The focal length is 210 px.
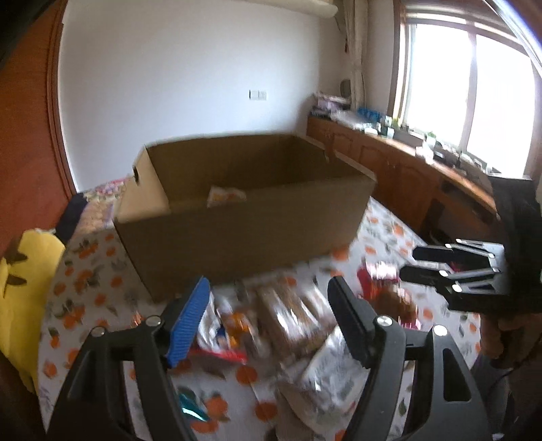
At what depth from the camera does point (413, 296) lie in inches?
9.41

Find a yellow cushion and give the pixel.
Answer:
[20,278]

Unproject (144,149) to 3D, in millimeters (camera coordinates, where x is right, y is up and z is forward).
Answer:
(-210, 126, 286)

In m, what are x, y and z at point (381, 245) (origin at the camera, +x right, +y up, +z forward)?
(0.196, -0.036, 0.326)

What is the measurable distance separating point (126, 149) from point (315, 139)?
1.862 metres

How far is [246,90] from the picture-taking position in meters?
1.627

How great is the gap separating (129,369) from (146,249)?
0.439ft

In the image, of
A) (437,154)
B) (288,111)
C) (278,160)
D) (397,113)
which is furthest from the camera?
(288,111)

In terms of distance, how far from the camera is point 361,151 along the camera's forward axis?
4.917ft

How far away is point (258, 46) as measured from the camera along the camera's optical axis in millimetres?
1384

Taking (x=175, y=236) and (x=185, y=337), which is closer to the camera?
(x=185, y=337)

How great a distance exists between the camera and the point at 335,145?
1.759m

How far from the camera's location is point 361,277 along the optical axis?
0.784 feet

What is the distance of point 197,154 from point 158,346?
0.350m

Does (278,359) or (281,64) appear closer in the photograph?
(278,359)

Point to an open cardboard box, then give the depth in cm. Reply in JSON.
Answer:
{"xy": [244, 224], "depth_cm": 19.5}

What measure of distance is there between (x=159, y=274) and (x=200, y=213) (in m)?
0.086

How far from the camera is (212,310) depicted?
0.196 m

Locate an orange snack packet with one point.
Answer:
(225, 195)

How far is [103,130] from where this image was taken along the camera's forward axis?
4.106 ft
